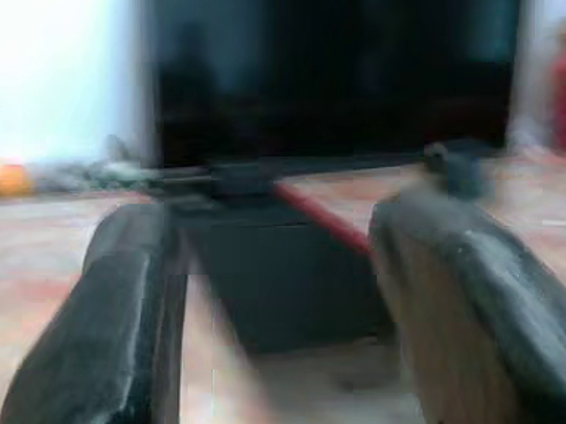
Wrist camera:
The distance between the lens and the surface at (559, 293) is 0.07 m.
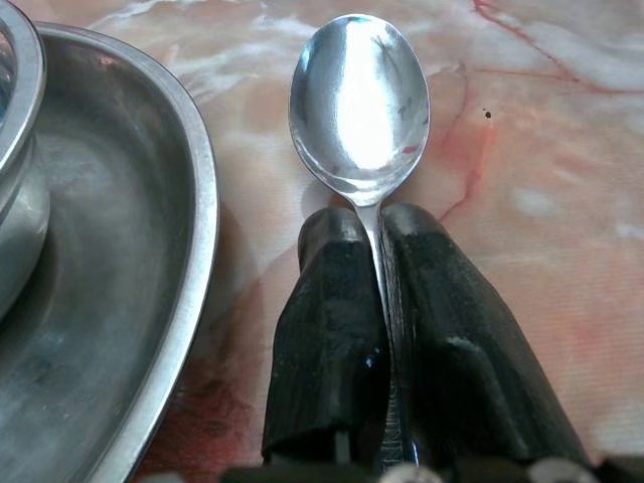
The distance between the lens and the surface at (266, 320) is 0.09 m.
